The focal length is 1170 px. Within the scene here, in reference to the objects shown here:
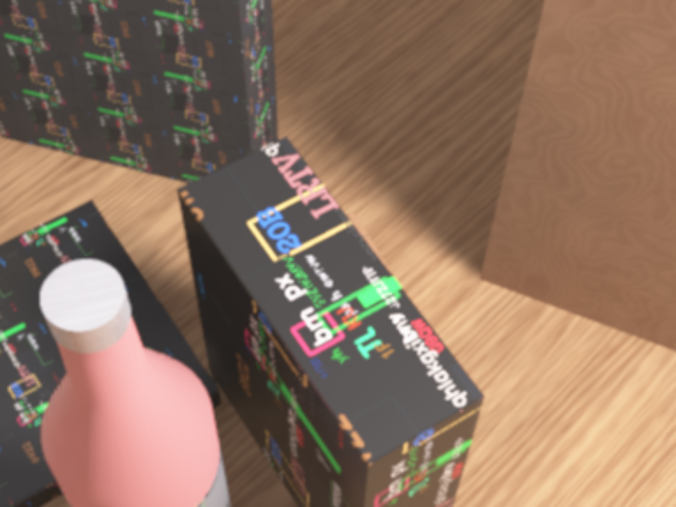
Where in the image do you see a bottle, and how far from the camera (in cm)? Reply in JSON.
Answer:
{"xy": [135, 451], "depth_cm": 48.7}

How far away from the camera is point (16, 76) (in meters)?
0.775

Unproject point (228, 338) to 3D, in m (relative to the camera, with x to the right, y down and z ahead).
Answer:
(-0.060, 0.046, 0.640)

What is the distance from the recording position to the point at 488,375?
0.747 metres

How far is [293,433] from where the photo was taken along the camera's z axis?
60.7 cm

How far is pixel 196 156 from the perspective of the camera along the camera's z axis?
79.2 cm

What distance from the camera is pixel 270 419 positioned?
0.643 metres

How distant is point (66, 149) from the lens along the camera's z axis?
2.723 feet

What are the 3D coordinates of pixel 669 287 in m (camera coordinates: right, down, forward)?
(0.202, 0.020, 0.705)

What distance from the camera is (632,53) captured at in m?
0.570

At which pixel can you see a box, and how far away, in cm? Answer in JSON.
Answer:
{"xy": [327, 361], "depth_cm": 52.7}

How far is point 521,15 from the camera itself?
0.915m
